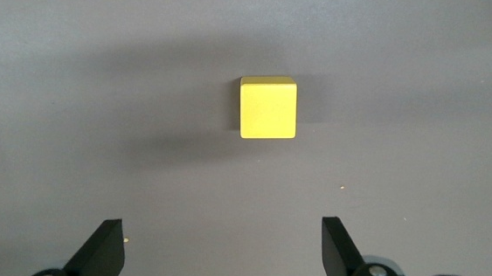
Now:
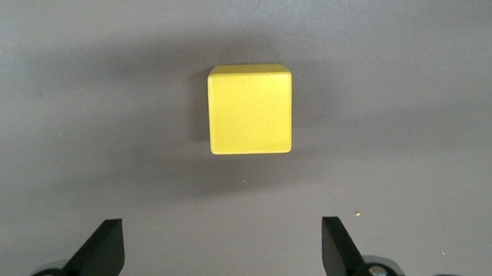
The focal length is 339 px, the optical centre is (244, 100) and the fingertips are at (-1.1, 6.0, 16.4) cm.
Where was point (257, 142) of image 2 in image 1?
[272, 130]
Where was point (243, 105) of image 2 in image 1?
[264, 105]
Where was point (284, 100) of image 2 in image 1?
[291, 103]
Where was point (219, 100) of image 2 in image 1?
[247, 101]
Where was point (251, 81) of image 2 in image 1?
[269, 89]
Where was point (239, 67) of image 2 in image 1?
[260, 78]
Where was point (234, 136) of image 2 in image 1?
[257, 126]
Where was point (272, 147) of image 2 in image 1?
[282, 134]
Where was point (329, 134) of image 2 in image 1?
[322, 128]
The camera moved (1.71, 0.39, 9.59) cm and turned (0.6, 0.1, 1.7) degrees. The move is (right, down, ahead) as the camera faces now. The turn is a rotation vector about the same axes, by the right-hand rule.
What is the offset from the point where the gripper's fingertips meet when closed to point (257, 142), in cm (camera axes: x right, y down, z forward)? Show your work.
Same point in image 1: (272, 130)
Lens distortion: small
Without the rotation = (272, 130) rotated by (-0.6, -0.1, -1.7) degrees = (272, 133)
Disparity in x = 272 - 257 = 15 px
Pixels from centre = 272 - 244 = 28 px
Depth = (focal length × move right - pixels from centre × move ahead) / disparity = (339 × 1.71 - 28 × 9.59) / 15 = (579.69 - 268.52) / 15 = 311.17 / 15 = 20.7 cm
Right of the camera = (x - centre x) × depth / focal length = (257 - 244) × 20.7 / 339 = 0.8 cm
Down from the camera = (y - centre y) × depth / focal length = (142 - 100) × 20.7 / 339 = 2.6 cm
Offset = (right, down, depth) - fingertips = (0.8, 2.6, 20.7) - (-1.1, 6.0, 16.4) = (1.9, -3.4, 4.3) cm
Would closing now pinch that exact spot? no
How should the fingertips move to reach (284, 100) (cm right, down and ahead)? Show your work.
Same point in image 1: (291, 103)
Lens distortion: small
Without the rotation = (291, 103) rotated by (-0.6, -0.1, -1.7) degrees = (291, 105)
Disparity in x = 291 - 284 = 7 px, too small to triangulate
Estimated depth ≈ 20.0 cm
Right of the camera = (x - centre x) × depth / focal length = (284 - 244) × 20.0 / 339 = 2.4 cm
Down from the camera = (y - centre y) × depth / focal length = (100 - 100) × 20.0 / 339 = 0.0 cm
Offset = (right, down, depth) - fingertips = (2.4, 0.0, 20.0) - (-1.1, 6.0, 16.4) = (3.5, -6.0, 3.6) cm
Would closing now pinch that exact spot? no
